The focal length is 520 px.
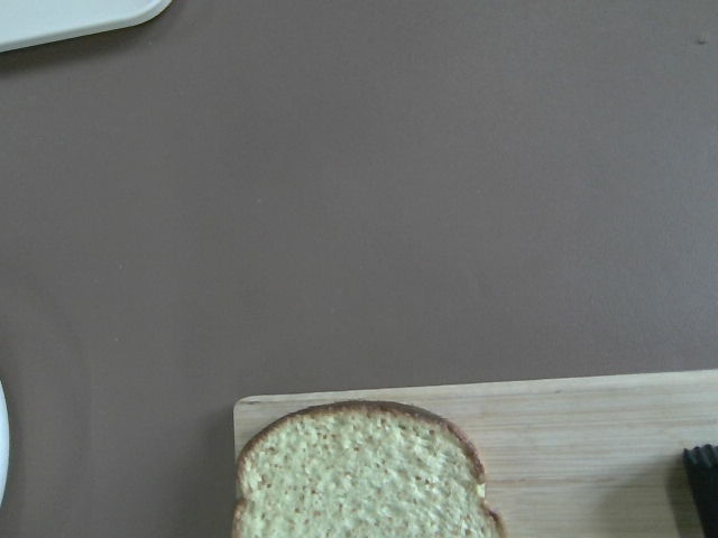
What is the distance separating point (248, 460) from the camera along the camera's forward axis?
201mm

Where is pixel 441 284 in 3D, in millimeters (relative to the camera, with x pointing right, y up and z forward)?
(39, -8, 249)

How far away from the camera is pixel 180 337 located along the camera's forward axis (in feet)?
0.895

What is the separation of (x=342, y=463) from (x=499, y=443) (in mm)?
70

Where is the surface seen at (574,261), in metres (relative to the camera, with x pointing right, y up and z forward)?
(0.098, 0.003, 0.238)

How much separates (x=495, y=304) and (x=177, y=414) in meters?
0.169

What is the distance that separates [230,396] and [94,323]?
90 millimetres

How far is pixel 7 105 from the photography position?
1.047 ft

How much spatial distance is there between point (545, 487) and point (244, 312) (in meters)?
0.161

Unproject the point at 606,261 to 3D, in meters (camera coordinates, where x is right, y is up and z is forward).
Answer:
(0.112, 0.003, 0.236)

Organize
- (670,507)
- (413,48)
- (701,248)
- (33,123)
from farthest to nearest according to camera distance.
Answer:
(33,123) → (413,48) → (701,248) → (670,507)

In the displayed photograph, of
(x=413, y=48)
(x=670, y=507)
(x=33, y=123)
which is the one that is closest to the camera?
(x=670, y=507)

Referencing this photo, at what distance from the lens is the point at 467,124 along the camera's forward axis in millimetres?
258

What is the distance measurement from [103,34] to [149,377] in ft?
0.678

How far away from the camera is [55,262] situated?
11.63 inches

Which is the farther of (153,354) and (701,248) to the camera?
(153,354)

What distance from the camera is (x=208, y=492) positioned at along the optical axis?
0.845 feet

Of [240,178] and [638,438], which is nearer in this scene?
[638,438]

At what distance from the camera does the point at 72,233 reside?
0.971ft

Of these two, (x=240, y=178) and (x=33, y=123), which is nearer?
(x=240, y=178)

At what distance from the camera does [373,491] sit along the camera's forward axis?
188 mm

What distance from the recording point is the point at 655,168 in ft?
0.779

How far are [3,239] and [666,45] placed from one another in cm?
37.2
